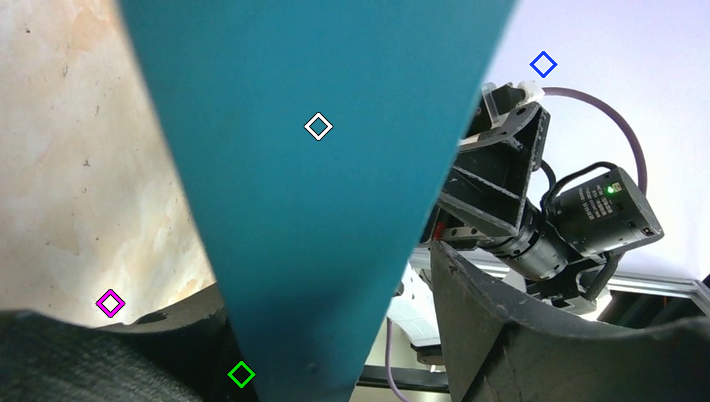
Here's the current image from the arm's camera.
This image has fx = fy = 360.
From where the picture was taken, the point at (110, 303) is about 0.142 m away.
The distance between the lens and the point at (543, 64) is 0.573 m.
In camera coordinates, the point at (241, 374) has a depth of 0.081 m.
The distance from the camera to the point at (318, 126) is 0.044 m.
